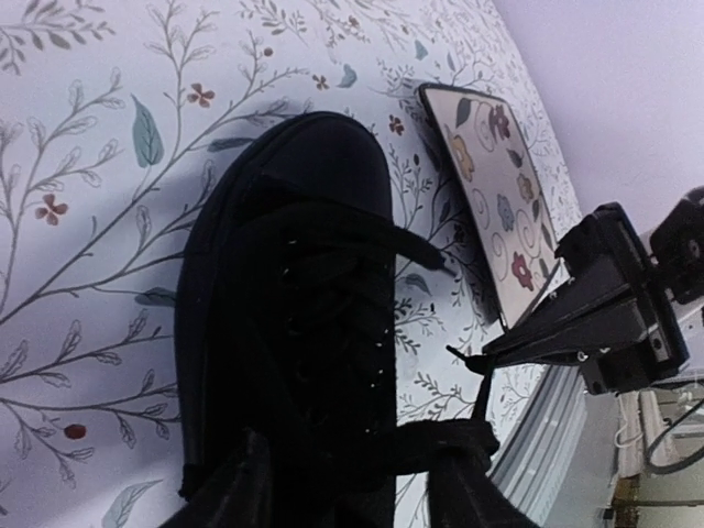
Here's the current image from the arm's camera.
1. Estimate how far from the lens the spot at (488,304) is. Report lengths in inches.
approx. 11.6 in
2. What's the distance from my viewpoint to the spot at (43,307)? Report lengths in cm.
approx. 9.9 cm
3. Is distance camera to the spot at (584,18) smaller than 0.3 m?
nope
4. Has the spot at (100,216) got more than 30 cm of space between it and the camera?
nope
